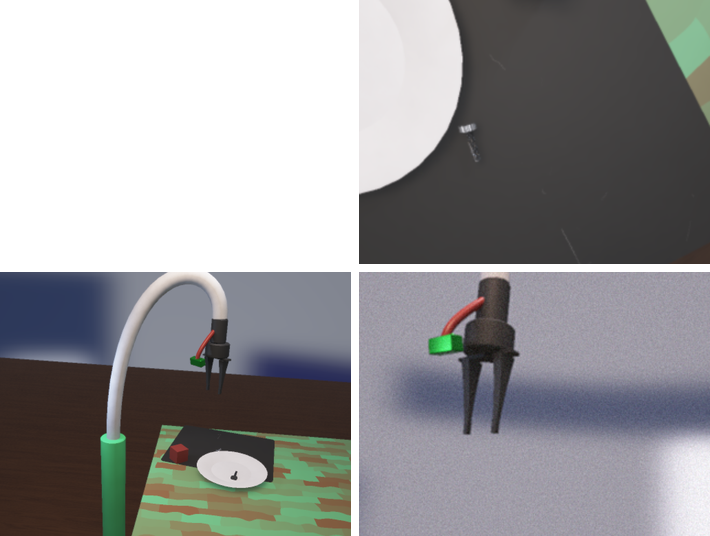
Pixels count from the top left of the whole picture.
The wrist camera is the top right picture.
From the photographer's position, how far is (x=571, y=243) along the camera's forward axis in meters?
0.352

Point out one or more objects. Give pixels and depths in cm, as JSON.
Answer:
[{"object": "bolt", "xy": [470, 138], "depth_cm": 31.8}]

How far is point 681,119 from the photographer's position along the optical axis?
0.324 meters

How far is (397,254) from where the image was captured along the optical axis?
1.164 feet

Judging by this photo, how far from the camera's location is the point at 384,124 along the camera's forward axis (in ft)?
1.049

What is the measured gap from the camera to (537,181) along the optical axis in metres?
0.338

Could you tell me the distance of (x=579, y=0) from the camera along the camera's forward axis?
30.2cm

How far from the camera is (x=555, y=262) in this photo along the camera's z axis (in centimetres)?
35.6

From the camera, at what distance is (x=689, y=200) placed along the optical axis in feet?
1.120
